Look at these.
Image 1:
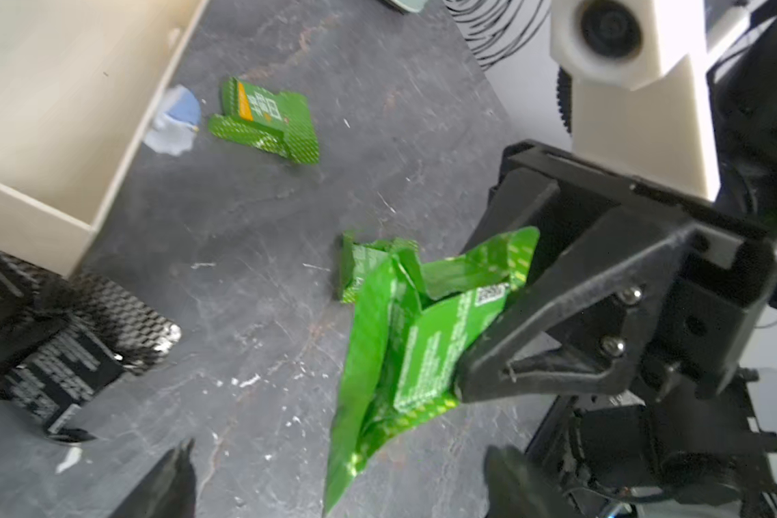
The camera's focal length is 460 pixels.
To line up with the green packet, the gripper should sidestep left.
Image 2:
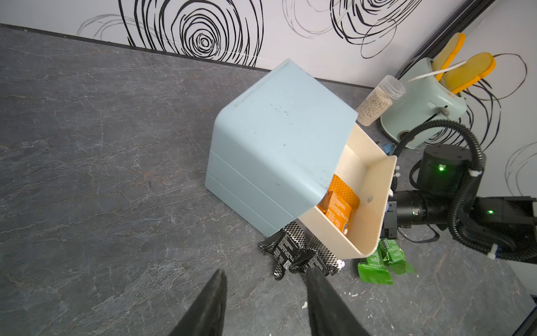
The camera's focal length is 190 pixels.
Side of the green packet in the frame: right.
